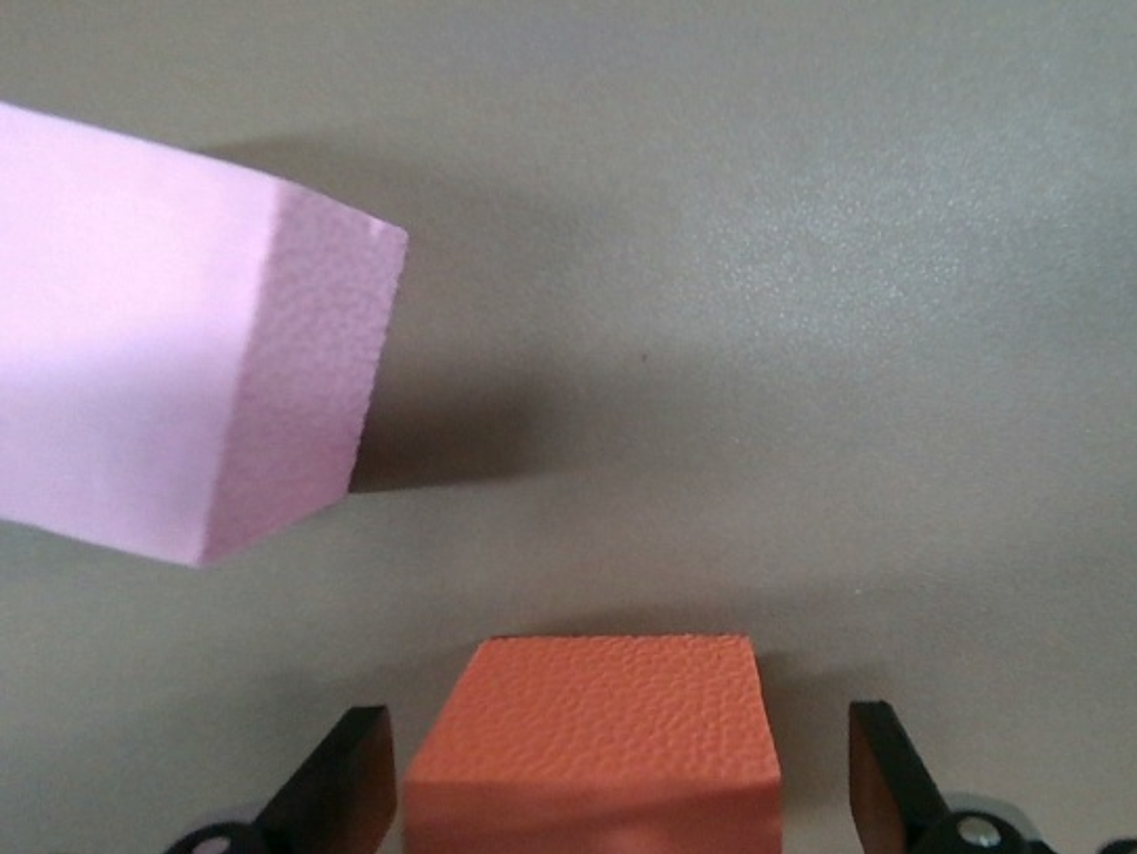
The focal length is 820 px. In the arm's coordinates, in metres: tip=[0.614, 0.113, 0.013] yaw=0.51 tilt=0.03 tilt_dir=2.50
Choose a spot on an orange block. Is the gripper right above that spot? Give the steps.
Orange block: at (594, 777)
Spot straight below the gripper: (622, 718)
Offset right in the picture: about -0.001 m
Offset up in the picture: about 0.008 m, after correcting for the viewing angle (in raw pixels, the point is below the landing spot)
Picture right, in the arm's axes = (cos(yaw), sin(yaw)) = (cos(0.51), sin(0.51)) = (0.873, 0.488)
Picture up, in the arm's axes = (-sin(yaw), cos(yaw)) = (-0.488, 0.873)
Move = offset right * picture right + offset up * picture up = -0.001 * (0.873, 0.488) + 0.008 * (-0.488, 0.873) = (-0.005, 0.006) m
Goal = tip + move = (0.614, 0.113) + (-0.005, 0.006) = (0.609, 0.119) m
Length of the move = sqrt((-0.005)^2 + 0.006^2) = 0.008 m
Lined up (within 0.02 m)? 0.008 < 0.02, so yes
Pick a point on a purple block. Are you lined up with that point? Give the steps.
Purple block: at (198, 303)
Spot straight below the gripper: (622, 718)
Offset right in the picture: about -0.055 m
Offset up in the picture: about 0.081 m
Picture right, in the arm's axes = (cos(yaw), sin(yaw)) = (cos(0.51), sin(0.51)) = (0.873, 0.488)
Picture up, in the arm's axes = (-sin(yaw), cos(yaw)) = (-0.488, 0.873)
Move = offset right * picture right + offset up * picture up = -0.055 * (0.873, 0.488) + 0.081 * (-0.488, 0.873) = (-0.088, 0.044) m
Goal = tip + move = (0.614, 0.113) + (-0.088, 0.044) = (0.526, 0.157) m
Length of the move = sqrt((-0.088)^2 + 0.044^2) = 0.098 m
Lined up (within 0.02 m)? 0.098 >= 0.02, so no
